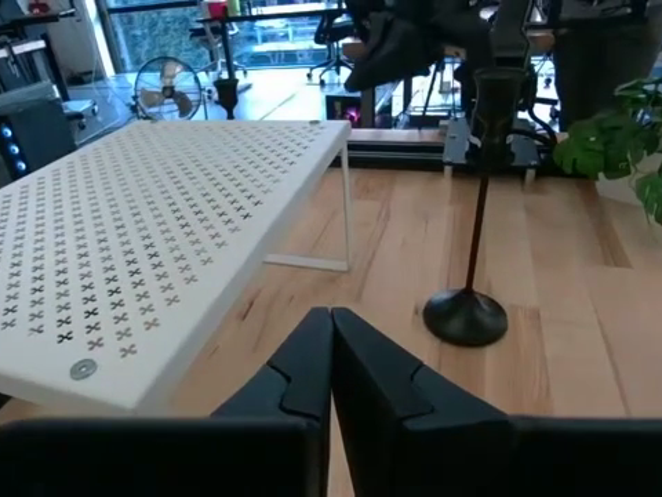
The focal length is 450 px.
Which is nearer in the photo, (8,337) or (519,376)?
(8,337)

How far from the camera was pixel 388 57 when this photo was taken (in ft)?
1.43

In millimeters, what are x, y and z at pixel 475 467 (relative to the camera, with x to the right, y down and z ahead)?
(13, 20, 41)

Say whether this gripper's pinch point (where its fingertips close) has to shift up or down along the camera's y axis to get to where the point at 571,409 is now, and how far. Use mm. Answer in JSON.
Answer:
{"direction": "down", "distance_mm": 95}

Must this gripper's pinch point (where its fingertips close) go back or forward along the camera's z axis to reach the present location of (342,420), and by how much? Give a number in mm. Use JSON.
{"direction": "back", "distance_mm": 19}

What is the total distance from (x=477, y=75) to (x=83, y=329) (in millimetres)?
284

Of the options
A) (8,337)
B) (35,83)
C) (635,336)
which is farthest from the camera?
(35,83)

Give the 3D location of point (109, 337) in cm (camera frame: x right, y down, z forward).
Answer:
(-9.1, 3.6, 17.5)

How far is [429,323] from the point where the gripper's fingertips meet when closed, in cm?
31.2

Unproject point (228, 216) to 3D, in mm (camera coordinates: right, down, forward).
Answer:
(-62, -19, 263)

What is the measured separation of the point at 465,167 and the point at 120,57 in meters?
4.95

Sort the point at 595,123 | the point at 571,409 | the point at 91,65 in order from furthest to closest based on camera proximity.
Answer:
the point at 91,65 → the point at 595,123 → the point at 571,409

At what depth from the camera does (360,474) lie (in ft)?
0.26

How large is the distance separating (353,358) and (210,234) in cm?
18.3

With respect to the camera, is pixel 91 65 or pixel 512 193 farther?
pixel 91 65

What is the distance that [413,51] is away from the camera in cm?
42.9

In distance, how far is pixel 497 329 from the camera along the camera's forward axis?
393 millimetres

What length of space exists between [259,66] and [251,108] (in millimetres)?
1097

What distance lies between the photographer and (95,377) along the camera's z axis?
157 millimetres

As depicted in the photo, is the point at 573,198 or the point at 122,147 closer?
the point at 122,147

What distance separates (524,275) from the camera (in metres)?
0.47

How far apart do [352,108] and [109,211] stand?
7.582ft

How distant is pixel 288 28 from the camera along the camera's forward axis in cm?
447.3

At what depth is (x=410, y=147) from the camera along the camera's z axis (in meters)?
0.76

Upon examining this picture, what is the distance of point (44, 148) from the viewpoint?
3156 millimetres

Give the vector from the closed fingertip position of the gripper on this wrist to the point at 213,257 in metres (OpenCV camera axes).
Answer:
(-0.061, -0.016, 0.116)

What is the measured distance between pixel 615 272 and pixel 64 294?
19.17 inches
